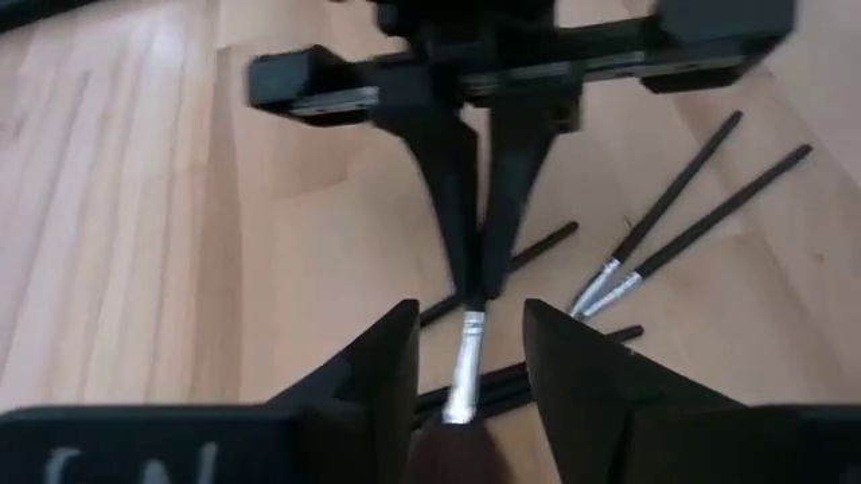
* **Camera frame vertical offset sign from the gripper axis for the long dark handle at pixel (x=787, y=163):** Up
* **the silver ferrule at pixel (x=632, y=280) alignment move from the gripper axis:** 7.8 cm to the right, then 2.5 cm down
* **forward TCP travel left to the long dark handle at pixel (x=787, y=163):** 10.6 cm
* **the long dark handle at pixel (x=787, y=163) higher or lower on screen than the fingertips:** Higher
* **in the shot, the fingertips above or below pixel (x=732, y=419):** Above
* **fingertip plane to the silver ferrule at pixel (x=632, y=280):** 8.0 cm
